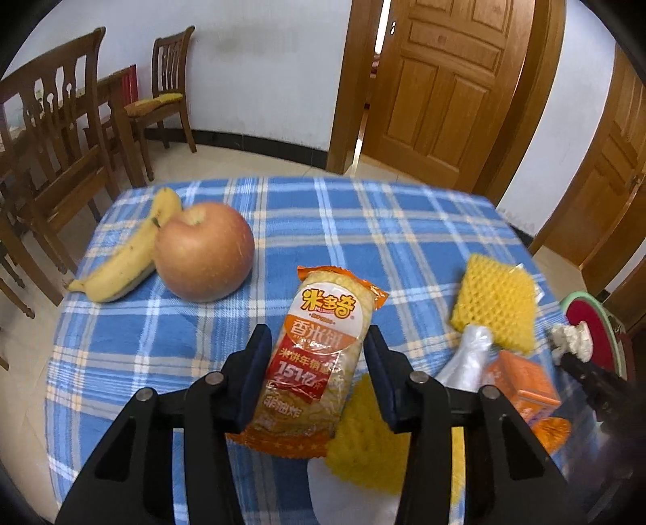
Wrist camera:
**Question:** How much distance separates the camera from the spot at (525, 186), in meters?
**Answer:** Estimated at 0.909 meters.

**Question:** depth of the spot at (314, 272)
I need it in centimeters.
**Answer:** Approximately 12.8 centimeters.

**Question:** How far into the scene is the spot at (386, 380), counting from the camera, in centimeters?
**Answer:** About 7.8 centimeters from the camera.

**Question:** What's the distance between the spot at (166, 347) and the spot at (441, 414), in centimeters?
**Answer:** Roughly 16.5 centimeters in a straight line.

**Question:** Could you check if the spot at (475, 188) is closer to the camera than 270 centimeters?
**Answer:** yep

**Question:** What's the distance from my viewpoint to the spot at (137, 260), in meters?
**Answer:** About 0.153 meters.

